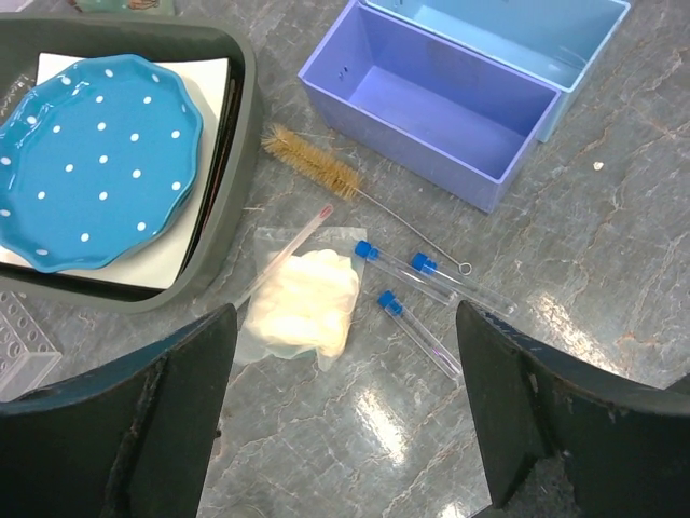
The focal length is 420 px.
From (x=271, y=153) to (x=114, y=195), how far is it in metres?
0.137

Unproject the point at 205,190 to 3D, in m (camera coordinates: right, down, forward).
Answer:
(-0.123, -0.060, 0.357)

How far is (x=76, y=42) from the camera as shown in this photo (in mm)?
409

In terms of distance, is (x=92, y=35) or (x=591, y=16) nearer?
(x=591, y=16)

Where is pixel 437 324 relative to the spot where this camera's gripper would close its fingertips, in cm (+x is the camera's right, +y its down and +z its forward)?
(6.8, 3.0, 17.5)

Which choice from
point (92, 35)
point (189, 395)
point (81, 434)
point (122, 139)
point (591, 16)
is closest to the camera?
point (81, 434)

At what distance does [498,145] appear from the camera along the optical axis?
0.339 metres

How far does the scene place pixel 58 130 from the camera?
376 millimetres

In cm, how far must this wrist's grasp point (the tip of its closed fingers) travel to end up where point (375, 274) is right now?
19.5

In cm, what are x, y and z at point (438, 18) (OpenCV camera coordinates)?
(7.8, -21.6, 37.4)

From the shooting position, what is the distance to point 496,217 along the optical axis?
33.1 centimetres

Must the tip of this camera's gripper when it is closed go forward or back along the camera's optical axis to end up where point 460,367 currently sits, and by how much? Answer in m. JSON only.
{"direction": "forward", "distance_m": 0.160}

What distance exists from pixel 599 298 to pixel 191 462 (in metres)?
0.297

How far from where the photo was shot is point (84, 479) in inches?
2.55

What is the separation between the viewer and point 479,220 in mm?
334

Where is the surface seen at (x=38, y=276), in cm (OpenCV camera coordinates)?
(-27.4, 1.4, 36.6)

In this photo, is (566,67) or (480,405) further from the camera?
(566,67)

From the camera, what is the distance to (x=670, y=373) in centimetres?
28.4

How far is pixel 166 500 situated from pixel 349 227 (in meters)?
0.279

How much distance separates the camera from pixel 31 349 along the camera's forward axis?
36.8 cm

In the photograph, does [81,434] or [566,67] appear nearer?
[81,434]

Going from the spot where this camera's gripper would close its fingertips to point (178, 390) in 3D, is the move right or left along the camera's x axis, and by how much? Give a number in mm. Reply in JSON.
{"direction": "left", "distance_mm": 39}

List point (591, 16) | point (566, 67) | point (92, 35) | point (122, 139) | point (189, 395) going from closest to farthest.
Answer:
point (189, 395), point (591, 16), point (566, 67), point (122, 139), point (92, 35)

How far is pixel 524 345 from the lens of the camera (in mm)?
101

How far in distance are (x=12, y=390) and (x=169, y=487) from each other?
390 mm

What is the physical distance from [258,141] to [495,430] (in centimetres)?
32.2

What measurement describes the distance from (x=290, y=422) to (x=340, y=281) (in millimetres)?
118
